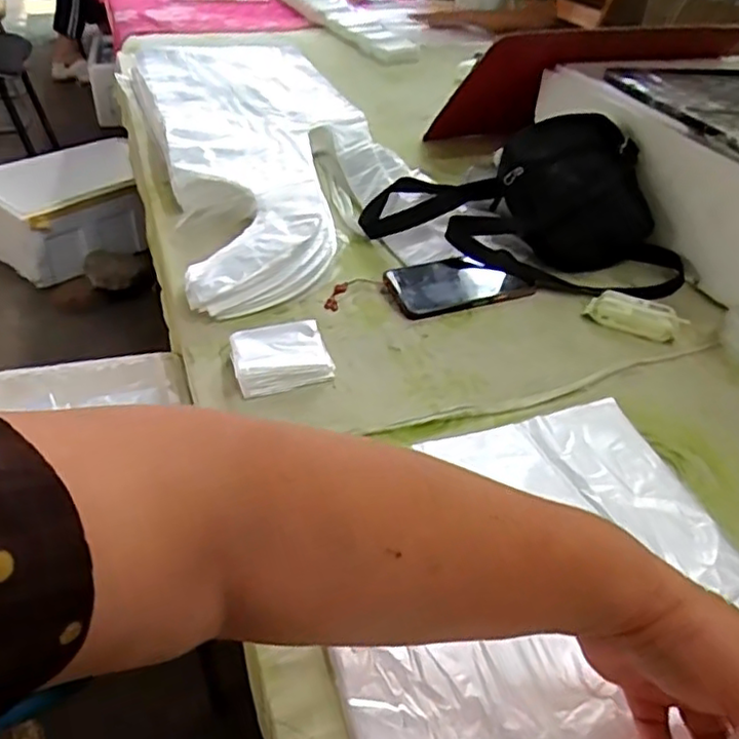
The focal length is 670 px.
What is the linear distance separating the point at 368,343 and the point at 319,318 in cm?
7.3

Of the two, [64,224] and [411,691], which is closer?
[411,691]

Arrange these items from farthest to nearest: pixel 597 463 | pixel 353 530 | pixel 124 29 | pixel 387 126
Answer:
pixel 124 29 → pixel 387 126 → pixel 597 463 → pixel 353 530

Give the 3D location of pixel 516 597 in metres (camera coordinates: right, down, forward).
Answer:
(0.067, 0.104, 0.303)

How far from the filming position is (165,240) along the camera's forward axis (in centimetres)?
84.0

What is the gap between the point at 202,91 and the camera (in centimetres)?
114.5

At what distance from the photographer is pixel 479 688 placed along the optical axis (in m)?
0.401

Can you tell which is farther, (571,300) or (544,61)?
(544,61)

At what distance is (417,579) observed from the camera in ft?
0.908

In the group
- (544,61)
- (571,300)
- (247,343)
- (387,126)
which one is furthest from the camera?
(387,126)

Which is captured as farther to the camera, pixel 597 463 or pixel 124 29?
pixel 124 29

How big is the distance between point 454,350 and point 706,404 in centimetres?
24.1

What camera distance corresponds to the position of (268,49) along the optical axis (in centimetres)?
131.2

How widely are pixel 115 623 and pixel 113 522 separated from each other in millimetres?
34

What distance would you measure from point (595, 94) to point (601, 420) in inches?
20.82

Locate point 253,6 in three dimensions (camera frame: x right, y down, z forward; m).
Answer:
(-0.315, -0.980, 1.798)

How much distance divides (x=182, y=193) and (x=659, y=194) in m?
0.599

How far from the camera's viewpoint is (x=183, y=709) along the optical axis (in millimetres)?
1059

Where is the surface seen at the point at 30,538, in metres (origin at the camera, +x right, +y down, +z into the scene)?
(-0.096, 0.048, 0.188)

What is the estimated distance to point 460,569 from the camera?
28.6 centimetres

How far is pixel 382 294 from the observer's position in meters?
0.739

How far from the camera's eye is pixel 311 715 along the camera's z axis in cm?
39.2

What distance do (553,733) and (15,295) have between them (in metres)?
1.962
